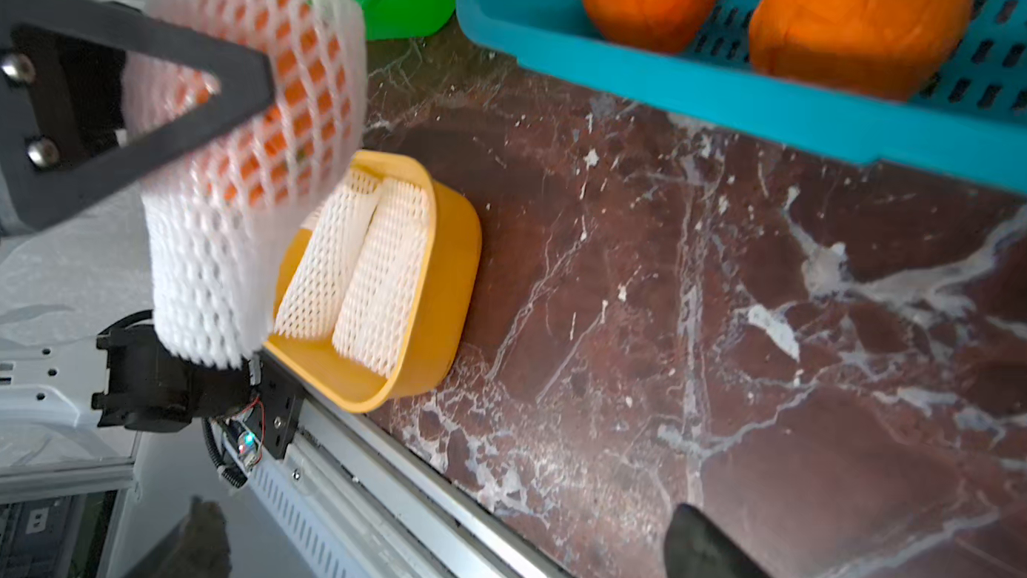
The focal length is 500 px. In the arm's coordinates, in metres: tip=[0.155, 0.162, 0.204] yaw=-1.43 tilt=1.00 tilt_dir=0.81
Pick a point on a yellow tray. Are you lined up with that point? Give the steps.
Yellow tray: at (340, 378)
Going straight down, the gripper lands at: (739, 440)
Error right in the picture: about -0.241 m
Error up in the picture: about 0.025 m
Picture right, in the arm's axes = (cos(yaw), sin(yaw)) = (cos(-1.43), sin(-1.43)) = (0.140, -0.990)
Picture up, in the arm's axes = (-sin(yaw), cos(yaw)) = (0.990, 0.140)
Move = error right * picture right + error up * picture up = -0.241 * (0.140, -0.990) + 0.025 * (0.990, 0.140) = (-0.009, 0.242) m
Target = tip + move = (0.155, 0.162) + (-0.009, 0.242) = (0.146, 0.404) m
Distance to move = sqrt((-0.009)^2 + 0.242^2) = 0.242 m
Lined up (within 0.02 m)? 0.242 >= 0.02, so no
